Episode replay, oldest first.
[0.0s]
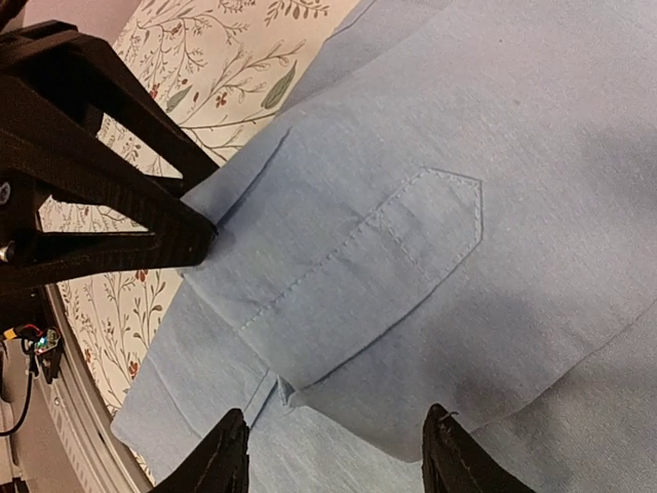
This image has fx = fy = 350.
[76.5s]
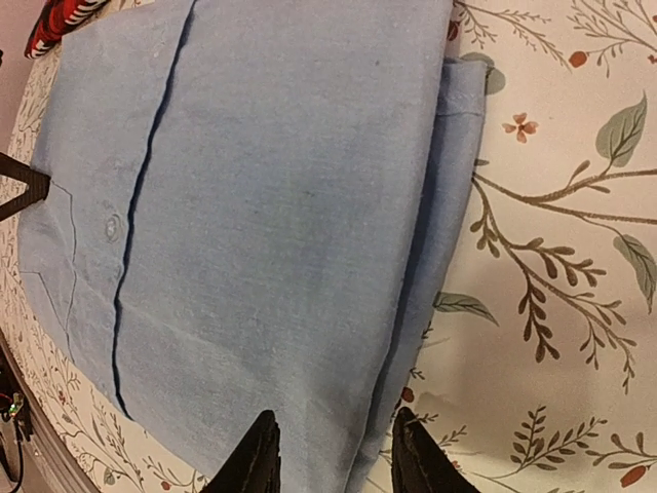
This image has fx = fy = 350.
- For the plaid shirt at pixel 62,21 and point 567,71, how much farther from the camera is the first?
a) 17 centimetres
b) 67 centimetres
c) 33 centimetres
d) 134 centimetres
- a
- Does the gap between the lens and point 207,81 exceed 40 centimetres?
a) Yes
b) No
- b
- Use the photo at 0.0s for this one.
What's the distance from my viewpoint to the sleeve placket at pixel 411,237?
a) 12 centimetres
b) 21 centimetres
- a
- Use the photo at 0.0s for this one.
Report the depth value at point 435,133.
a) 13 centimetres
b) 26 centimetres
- a
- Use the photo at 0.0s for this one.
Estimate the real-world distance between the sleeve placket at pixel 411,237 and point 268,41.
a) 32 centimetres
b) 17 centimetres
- b
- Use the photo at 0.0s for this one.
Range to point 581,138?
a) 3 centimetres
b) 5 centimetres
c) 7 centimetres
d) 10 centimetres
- d
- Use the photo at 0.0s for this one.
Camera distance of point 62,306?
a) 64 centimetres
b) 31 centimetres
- b
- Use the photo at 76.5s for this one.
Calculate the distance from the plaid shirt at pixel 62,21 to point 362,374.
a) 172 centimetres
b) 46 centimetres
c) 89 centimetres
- b
